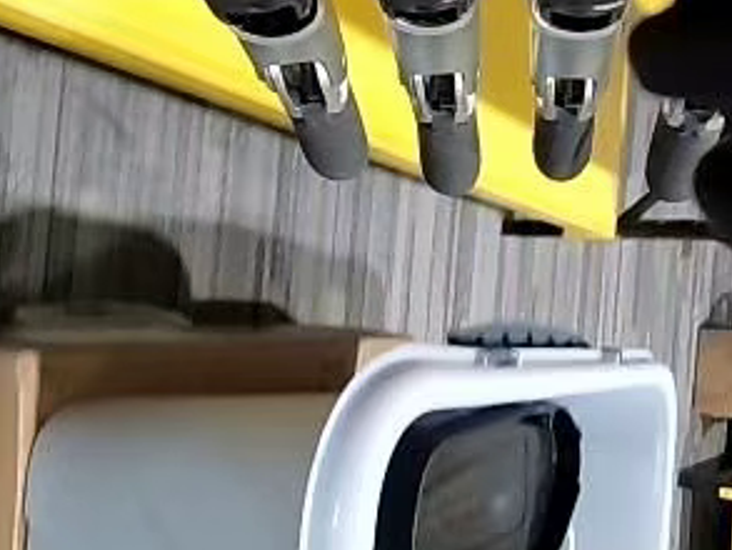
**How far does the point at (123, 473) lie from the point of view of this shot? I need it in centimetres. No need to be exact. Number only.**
36

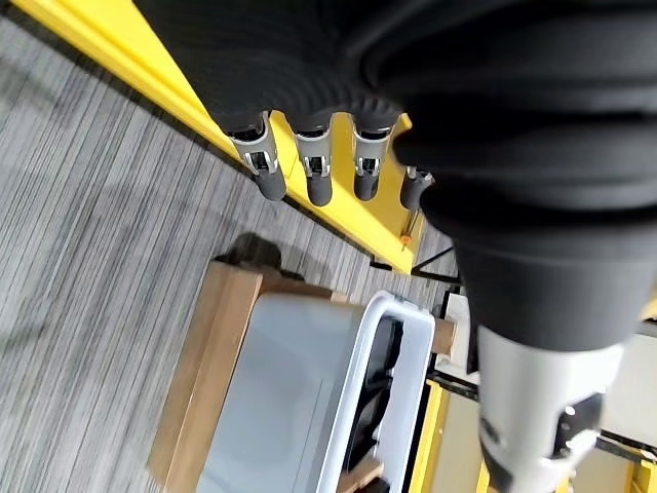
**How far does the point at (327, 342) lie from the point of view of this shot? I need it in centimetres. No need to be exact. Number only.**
45

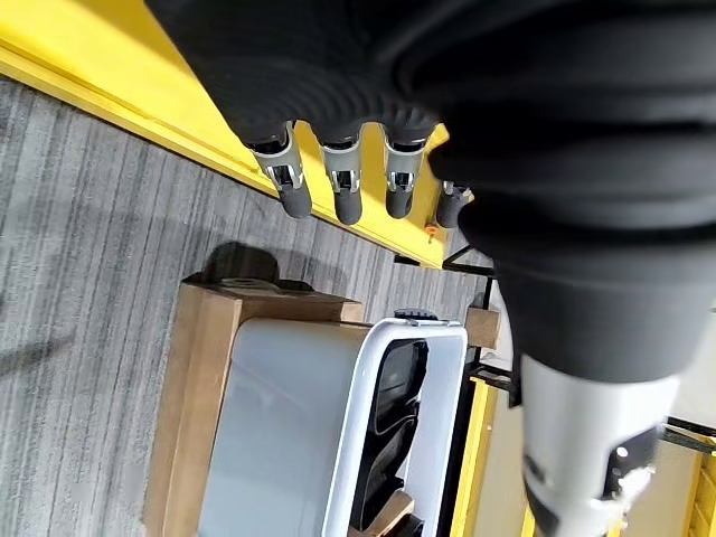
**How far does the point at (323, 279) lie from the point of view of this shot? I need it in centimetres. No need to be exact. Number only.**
81

